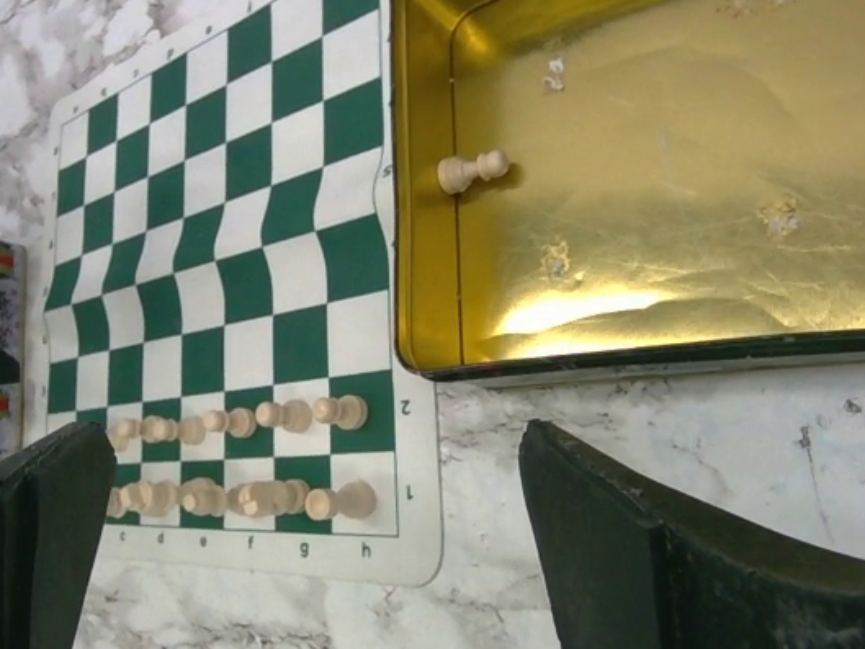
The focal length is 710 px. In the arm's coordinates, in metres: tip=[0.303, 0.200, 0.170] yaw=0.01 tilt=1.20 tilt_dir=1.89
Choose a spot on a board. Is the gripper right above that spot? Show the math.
Board: at (215, 301)
Going straight down, the gripper lands at: (580, 465)
Error right in the image ≈ -0.200 m
Error up in the image ≈ 0.100 m
Image right, in the arm's axes = (cos(yaw), sin(yaw)) = (cos(0.01), sin(0.01)) = (1.000, 0.010)
Image up, in the arm's axes = (-sin(yaw), cos(yaw)) = (-0.010, 1.000)
Move = error right × image right + error up × image up = -0.200 × (1.000, 0.010) + 0.100 × (-0.010, 1.000) = (-0.201, 0.098) m
Target = tip + move = (0.303, 0.200) + (-0.201, 0.098) = (0.102, 0.298) m
Length of the move = √((-0.201)² + 0.098²) = 0.224 m
Lined up (within 0.02 m)? 0.224 ≥ 0.02, so no
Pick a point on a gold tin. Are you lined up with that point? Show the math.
Gold tin: at (744, 213)
Going straight down, the gripper lands at: (580, 465)
Error right in the image ≈ 0.065 m
Error up in the image ≈ 0.081 m
Image right, in the arm's axes = (cos(yaw), sin(yaw)) = (cos(0.01), sin(0.01)) = (1.000, 0.010)
Image up, in the arm's axes = (-sin(yaw), cos(yaw)) = (-0.010, 1.000)
Move = error right × image right + error up × image up = 0.065 × (1.000, 0.010) + 0.081 × (-0.010, 1.000) = (0.064, 0.082) m
Target = tip + move = (0.303, 0.200) + (0.064, 0.082) = (0.367, 0.282) m
Length of the move = √(0.064² + 0.082²) = 0.104 m
Lined up (within 0.02 m)? 0.104 ≥ 0.02, so no
